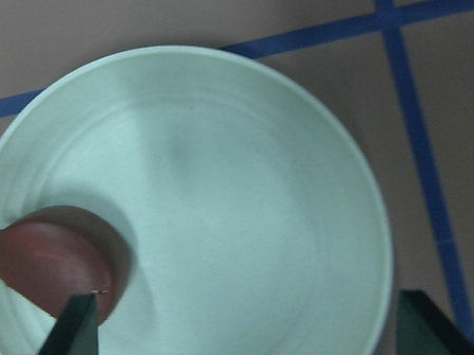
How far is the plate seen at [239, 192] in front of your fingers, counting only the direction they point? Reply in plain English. The approach-axis offset between the TCP and the plate seen at [239, 192] is 0.092m.
